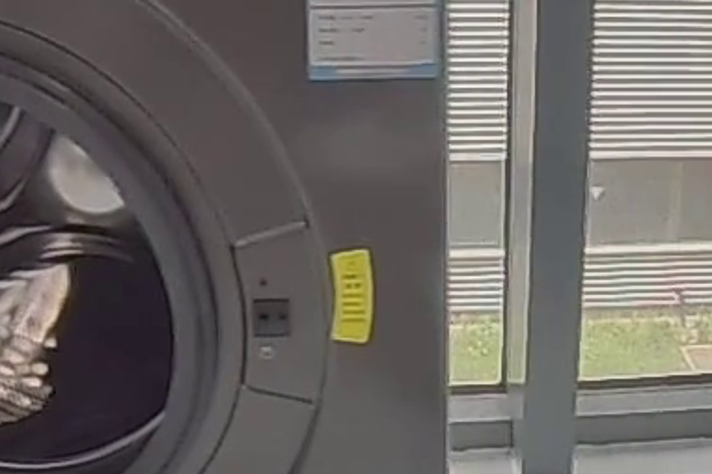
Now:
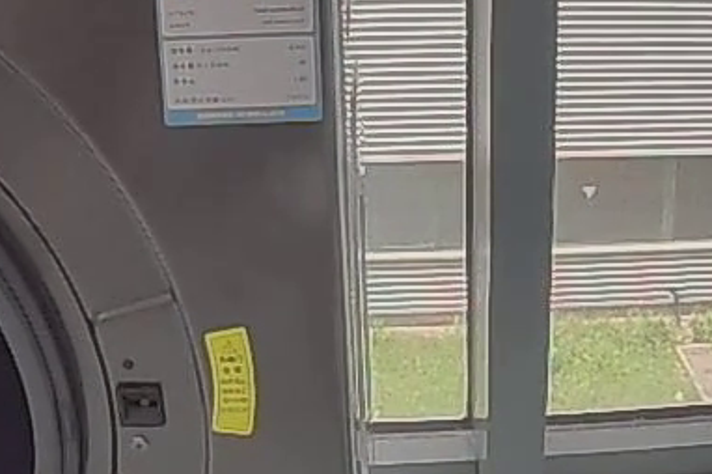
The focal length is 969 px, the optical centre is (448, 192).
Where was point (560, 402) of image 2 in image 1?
[589, 372]
